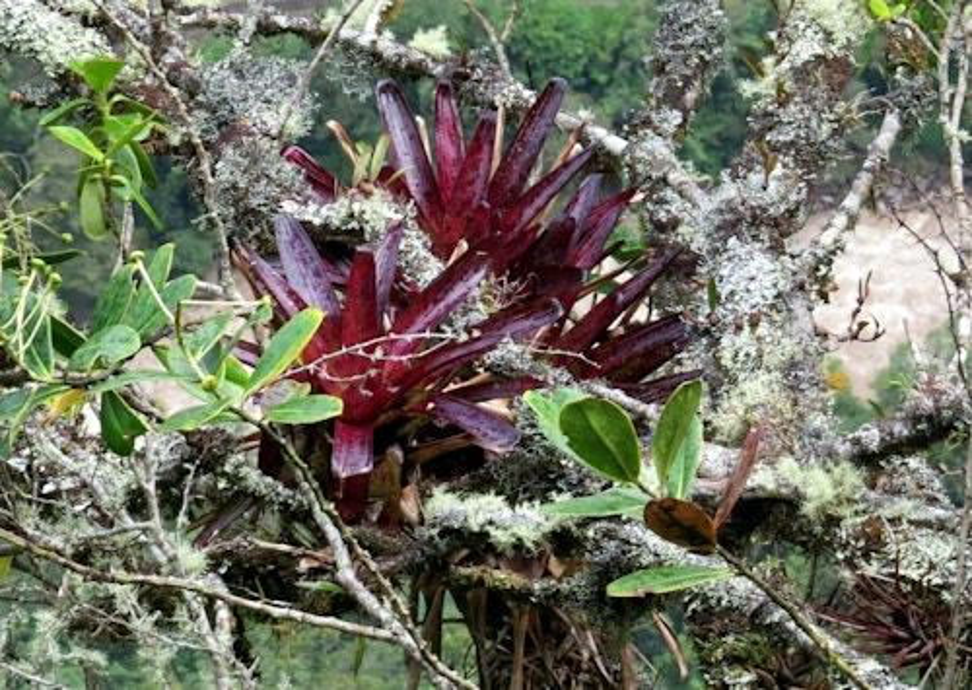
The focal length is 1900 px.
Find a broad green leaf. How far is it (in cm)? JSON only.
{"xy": [665, 580], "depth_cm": 156.0}
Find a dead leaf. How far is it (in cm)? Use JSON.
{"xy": [681, 523], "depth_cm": 149.3}
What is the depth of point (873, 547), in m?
1.964
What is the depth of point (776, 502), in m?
2.016
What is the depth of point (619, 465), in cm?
151.0
